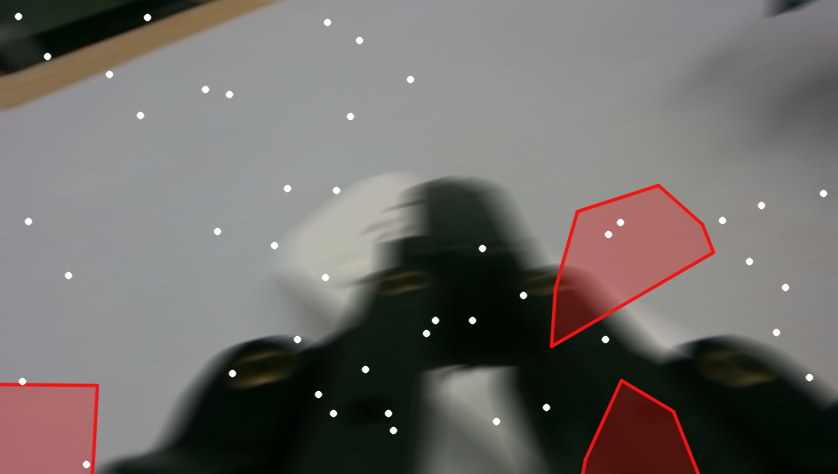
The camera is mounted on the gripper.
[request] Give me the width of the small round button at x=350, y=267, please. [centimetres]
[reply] 1.5 centimetres
